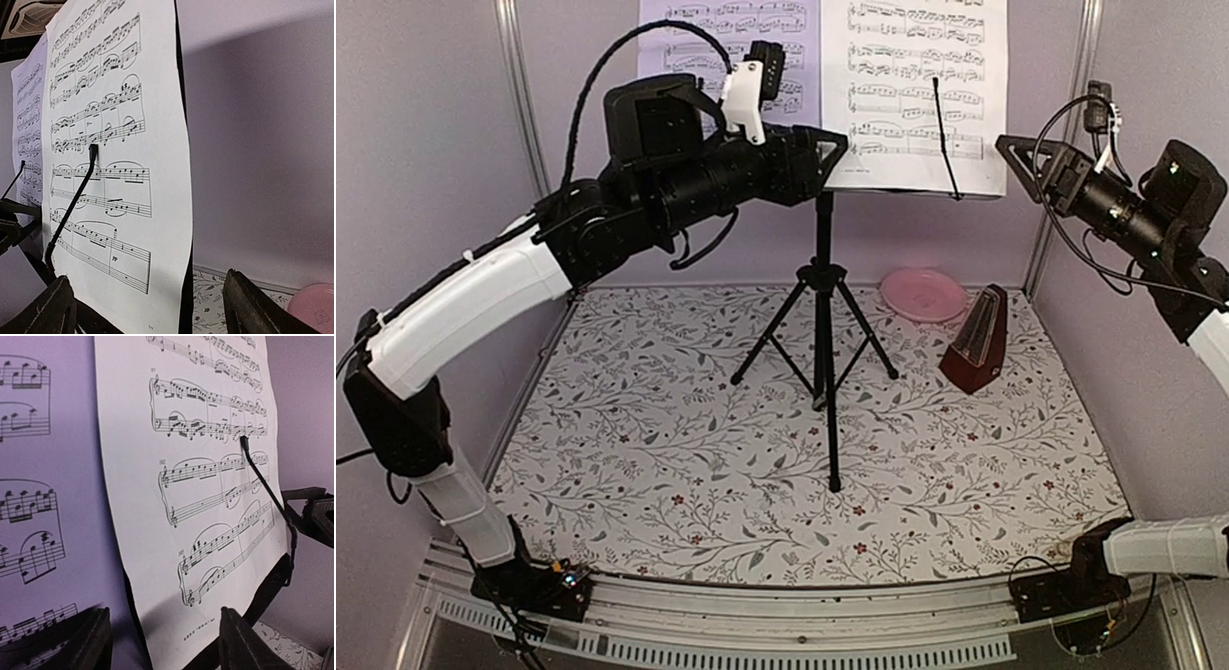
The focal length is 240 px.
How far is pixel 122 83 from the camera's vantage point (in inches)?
5.27

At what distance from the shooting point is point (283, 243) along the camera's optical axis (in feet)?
1.92

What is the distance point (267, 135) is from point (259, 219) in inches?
9.22

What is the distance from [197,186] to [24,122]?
550 millimetres

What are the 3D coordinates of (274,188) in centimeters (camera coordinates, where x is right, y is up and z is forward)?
(28.0, -5.5, 57.3)

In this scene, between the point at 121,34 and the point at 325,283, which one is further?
the point at 325,283

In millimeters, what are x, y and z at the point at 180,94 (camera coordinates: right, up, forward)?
(6, 33, 106)

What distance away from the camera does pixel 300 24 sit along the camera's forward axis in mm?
422

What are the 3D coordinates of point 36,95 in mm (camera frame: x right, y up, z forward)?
(-167, 93, 265)

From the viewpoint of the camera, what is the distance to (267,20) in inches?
18.56

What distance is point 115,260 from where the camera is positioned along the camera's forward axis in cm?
13.8

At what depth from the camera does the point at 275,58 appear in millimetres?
491

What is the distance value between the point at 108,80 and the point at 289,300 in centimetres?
70.9

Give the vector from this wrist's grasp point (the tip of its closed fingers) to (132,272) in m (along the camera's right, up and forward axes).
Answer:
(-0.013, -0.010, 0.035)

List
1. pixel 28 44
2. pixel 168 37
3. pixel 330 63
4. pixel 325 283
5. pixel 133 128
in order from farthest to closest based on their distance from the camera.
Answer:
pixel 28 44, pixel 325 283, pixel 330 63, pixel 133 128, pixel 168 37

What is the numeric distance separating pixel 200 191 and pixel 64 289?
0.68 metres

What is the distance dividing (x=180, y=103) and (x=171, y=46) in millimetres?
30

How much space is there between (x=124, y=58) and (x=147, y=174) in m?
0.07

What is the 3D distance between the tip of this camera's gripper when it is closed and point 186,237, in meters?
0.03

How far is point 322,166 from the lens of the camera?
0.47 metres

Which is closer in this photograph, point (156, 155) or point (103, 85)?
point (156, 155)

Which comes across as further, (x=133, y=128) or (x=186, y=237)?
(x=133, y=128)

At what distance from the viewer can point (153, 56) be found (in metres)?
0.12

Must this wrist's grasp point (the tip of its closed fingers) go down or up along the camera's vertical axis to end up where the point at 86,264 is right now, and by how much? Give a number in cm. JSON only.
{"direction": "down", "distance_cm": 2.1}

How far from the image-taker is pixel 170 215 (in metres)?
0.11

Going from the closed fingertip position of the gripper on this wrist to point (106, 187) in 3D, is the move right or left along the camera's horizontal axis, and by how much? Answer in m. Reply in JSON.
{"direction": "left", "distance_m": 0.032}

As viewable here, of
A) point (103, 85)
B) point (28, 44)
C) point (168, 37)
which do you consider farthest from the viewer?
point (28, 44)
